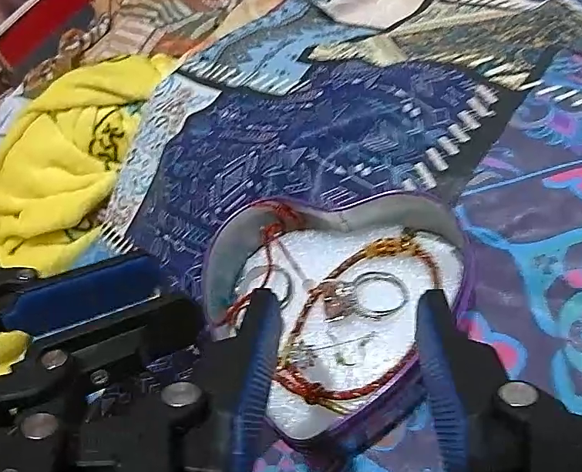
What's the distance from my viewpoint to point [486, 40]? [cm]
Around 28.1 cm

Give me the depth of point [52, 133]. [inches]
Around 16.9 in

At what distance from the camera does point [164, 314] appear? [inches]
Around 5.3 in

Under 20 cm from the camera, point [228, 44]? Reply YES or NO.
NO

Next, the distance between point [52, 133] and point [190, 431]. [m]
Around 0.438 m

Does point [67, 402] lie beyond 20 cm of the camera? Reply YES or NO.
NO

